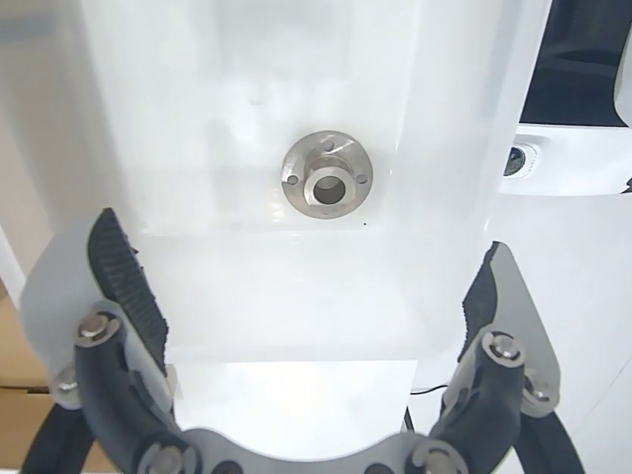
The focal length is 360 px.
Does the width of the metal flanged bushing seen at (326, 171) exceed 10 cm? no
For this image, determine the depth of the metal flanged bushing seen at (326, 171). I need it in cm. Roughly is fine. Use a full sentence. From where the picture was taken, the metal flanged bushing seen at (326, 171) is about 20 cm away.
